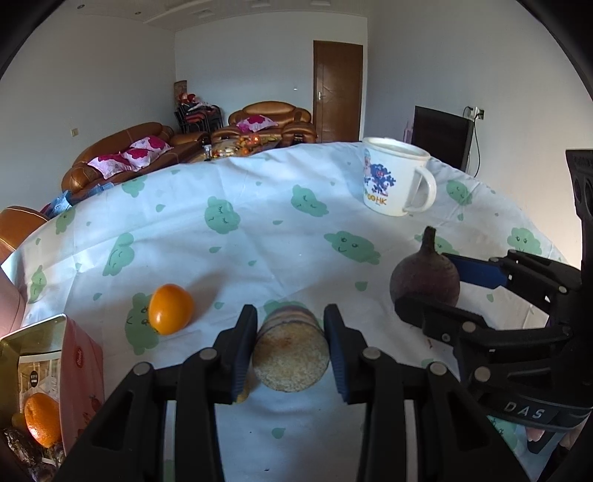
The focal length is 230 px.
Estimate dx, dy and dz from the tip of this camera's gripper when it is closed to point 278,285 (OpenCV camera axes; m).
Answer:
(-0.010, -0.007, 0.067)

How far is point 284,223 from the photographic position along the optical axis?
0.911 feet

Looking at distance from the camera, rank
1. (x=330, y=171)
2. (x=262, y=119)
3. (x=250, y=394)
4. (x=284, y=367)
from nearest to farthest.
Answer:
(x=284, y=367)
(x=250, y=394)
(x=330, y=171)
(x=262, y=119)

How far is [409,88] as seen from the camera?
1.83 m

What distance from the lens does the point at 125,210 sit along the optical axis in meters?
0.25

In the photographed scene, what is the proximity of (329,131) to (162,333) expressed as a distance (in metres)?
4.31

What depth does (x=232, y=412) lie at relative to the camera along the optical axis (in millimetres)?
112

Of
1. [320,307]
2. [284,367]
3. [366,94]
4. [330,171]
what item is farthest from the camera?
[366,94]

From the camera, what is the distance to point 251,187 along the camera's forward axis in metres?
0.30

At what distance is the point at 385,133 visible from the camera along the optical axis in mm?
2789

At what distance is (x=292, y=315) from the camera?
0.354ft

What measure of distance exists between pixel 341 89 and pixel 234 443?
4423 mm

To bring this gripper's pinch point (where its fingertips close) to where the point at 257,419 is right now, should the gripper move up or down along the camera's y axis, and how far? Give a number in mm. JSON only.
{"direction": "down", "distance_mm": 66}

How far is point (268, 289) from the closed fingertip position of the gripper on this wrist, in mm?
66

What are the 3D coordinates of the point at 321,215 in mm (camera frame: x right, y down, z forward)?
(40, -51, 294)

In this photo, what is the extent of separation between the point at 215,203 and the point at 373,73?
4.05m

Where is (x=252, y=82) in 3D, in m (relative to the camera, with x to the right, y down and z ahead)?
(-0.673, -3.011, 3.125)

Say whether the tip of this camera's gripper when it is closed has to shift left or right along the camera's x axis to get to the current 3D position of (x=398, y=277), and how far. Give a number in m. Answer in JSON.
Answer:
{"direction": "right", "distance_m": 0.066}

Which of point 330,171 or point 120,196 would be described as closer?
point 120,196

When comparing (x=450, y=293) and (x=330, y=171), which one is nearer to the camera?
(x=450, y=293)

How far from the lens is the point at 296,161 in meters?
0.33

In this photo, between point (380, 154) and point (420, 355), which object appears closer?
point (420, 355)

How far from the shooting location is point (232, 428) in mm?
104

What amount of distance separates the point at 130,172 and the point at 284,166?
2.11 meters

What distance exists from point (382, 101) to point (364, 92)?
2.611 feet

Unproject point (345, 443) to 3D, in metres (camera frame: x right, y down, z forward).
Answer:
(0.032, 0.112, 0.095)

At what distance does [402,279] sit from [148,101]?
410.4 centimetres
